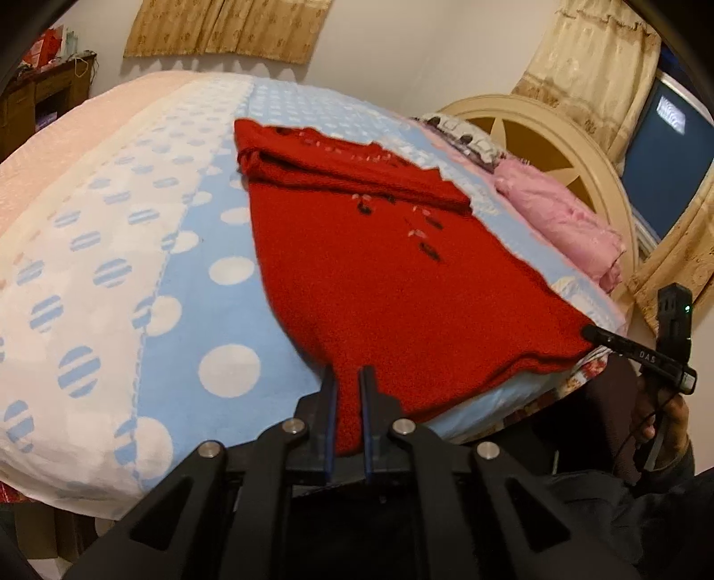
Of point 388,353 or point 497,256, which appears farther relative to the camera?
point 497,256

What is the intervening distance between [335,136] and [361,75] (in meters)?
1.879

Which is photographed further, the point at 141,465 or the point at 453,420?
the point at 453,420

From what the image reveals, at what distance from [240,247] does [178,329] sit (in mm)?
84

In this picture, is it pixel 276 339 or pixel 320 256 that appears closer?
pixel 276 339

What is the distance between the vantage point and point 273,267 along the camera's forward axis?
17.4cm

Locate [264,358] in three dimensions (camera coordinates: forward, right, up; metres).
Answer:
(0.137, -0.045, -0.028)

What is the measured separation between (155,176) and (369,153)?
1.248ft

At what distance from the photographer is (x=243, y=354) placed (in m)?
0.135

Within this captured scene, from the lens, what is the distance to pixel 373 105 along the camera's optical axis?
1138 mm

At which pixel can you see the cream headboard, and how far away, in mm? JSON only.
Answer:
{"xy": [557, 147], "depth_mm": 848}

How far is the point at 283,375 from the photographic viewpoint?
133 millimetres

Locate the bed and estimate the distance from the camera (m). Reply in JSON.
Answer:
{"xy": [133, 277], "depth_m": 0.138}

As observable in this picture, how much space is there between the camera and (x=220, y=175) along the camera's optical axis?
25.6 centimetres

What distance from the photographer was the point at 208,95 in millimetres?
481

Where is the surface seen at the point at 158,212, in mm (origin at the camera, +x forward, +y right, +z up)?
(187, -167, 82)

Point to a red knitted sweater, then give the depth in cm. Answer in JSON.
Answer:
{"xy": [379, 285], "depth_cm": 19.0}

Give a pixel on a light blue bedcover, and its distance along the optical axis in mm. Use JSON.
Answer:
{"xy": [232, 321], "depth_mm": 146}

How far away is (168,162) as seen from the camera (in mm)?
242

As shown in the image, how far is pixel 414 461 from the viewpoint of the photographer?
0.204 feet

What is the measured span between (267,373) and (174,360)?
0.051 meters
